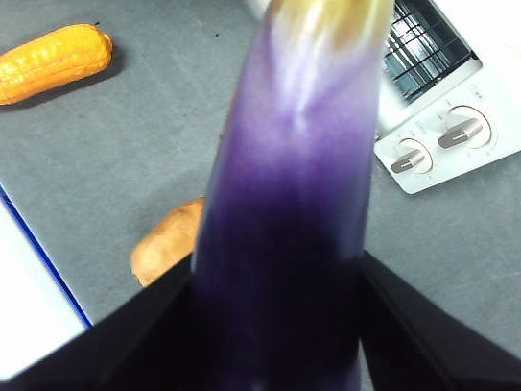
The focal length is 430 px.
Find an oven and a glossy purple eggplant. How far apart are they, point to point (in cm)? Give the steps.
Oven: pixel (478, 74), depth ≈ 30.3 cm
Glossy purple eggplant: pixel (296, 200), depth ≈ 8.0 cm
Difference across the image ≈ 15.4 cm
Depth difference = 30.3 - 8.0 = 22.3 cm
Total distance = √(difference across the image² + depth difference²) = √(15.4² + 22.3²) = 27.1 cm
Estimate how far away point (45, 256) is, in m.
0.372
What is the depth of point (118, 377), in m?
0.070
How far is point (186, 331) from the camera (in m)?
0.101
